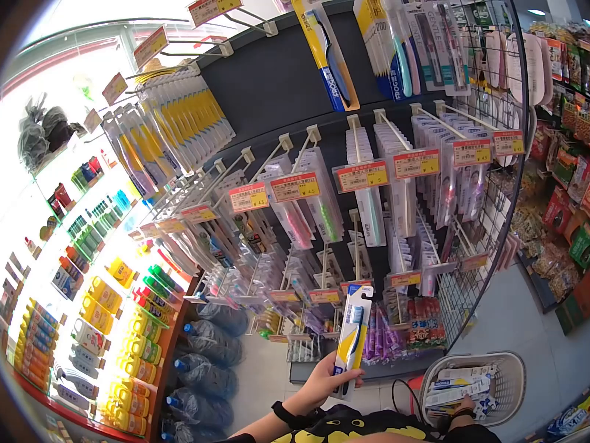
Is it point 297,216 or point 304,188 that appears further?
point 297,216

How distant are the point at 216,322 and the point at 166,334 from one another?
373 millimetres

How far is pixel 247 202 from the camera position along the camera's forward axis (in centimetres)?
35.9

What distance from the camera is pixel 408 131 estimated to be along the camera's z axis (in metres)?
0.484

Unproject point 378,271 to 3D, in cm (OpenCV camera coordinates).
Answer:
(43.0, 26.1, 109.9)

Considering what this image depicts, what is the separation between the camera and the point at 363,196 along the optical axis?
1.441ft

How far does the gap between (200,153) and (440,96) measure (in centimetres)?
60.8

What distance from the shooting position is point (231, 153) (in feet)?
2.060

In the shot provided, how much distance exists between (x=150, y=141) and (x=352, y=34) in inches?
21.33

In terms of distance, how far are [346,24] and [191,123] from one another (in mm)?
429

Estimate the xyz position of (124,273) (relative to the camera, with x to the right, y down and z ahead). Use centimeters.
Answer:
(-104.2, 30.6, 105.6)

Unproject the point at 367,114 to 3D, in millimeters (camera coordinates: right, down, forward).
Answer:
(175, -267, 499)

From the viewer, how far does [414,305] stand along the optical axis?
0.973 meters

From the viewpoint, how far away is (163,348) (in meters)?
1.109

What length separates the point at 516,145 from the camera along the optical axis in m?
0.210

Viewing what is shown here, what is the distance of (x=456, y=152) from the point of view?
0.837 feet

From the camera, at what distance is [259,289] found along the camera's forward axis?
0.655m

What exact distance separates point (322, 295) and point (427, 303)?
77.8 centimetres

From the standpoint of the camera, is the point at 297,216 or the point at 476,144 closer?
the point at 476,144

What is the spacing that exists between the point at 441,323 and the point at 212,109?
4.081 feet
